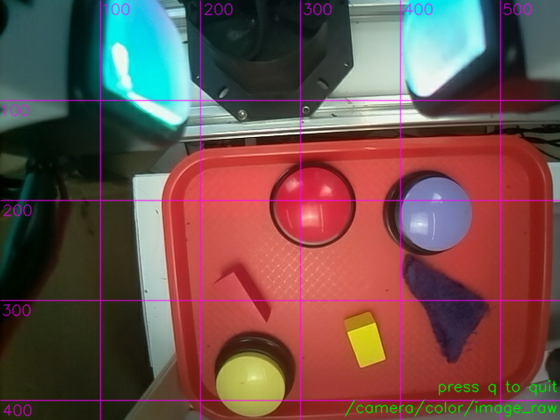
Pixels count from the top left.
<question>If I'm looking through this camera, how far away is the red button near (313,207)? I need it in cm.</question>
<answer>27.7 centimeters</answer>
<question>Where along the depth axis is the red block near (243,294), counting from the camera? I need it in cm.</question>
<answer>29.9 centimeters</answer>
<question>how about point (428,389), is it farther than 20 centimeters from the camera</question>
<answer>yep</answer>
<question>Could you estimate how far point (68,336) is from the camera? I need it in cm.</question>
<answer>28.5 centimeters</answer>
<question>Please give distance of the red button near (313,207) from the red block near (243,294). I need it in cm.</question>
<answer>11.3 centimeters</answer>
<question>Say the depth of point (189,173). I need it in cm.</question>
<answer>31.2 centimeters</answer>
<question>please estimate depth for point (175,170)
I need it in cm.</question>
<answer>30.9 centimeters</answer>
